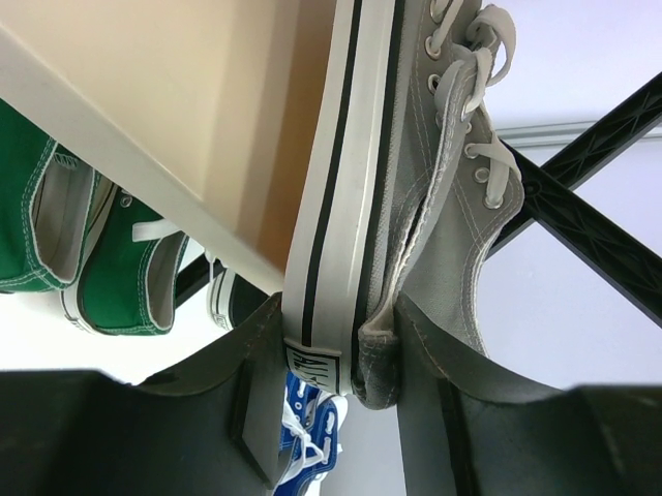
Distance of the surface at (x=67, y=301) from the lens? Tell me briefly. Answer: I'd estimate 10.6 inches.
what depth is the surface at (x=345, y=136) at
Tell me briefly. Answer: Looks like 5.2 inches.
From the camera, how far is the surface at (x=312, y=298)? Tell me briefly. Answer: About 4.9 inches from the camera.
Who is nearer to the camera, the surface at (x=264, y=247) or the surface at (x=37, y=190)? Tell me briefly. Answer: That's the surface at (x=264, y=247).
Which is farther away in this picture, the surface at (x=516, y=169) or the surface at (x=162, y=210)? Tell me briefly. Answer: I think the surface at (x=516, y=169).
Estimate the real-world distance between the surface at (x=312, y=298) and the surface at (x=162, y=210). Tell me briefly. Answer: About 2.2 inches, straight-line.
